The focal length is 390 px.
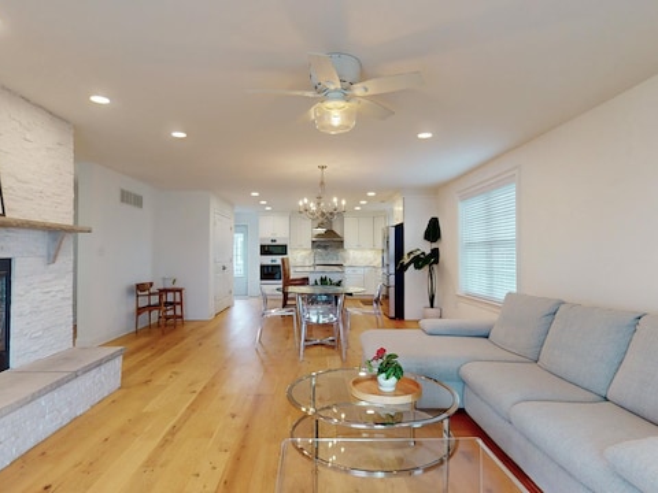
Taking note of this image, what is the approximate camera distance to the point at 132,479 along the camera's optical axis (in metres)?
2.06

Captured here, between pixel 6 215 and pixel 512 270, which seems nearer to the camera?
pixel 6 215

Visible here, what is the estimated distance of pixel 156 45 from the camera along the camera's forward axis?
2087 millimetres

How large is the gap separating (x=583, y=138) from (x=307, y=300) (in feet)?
13.2

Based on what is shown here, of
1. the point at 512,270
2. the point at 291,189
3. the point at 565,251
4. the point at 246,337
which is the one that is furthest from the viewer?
the point at 291,189

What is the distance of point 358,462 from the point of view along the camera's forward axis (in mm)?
2025

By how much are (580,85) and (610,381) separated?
1.89 meters

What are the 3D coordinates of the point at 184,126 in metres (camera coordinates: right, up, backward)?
(-1.27, 1.05, -3.38)

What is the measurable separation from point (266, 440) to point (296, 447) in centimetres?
54

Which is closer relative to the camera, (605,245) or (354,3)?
(354,3)

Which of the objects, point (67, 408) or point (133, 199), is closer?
point (67, 408)

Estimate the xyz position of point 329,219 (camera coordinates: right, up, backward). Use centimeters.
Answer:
(0, 47, -695)

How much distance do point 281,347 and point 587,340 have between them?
11.3ft

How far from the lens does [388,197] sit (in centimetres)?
777

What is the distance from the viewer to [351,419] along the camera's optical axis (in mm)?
2041

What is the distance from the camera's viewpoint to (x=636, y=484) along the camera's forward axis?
1355 mm

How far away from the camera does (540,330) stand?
2.95 meters

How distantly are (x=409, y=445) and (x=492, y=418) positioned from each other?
2.17 feet

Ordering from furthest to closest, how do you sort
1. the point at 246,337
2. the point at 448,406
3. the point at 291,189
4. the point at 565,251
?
the point at 291,189, the point at 246,337, the point at 565,251, the point at 448,406

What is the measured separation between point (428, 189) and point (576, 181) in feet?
11.4

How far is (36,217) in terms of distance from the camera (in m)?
2.97

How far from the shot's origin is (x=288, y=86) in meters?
2.63

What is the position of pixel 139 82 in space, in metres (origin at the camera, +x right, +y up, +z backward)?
(-1.26, 1.08, -2.54)
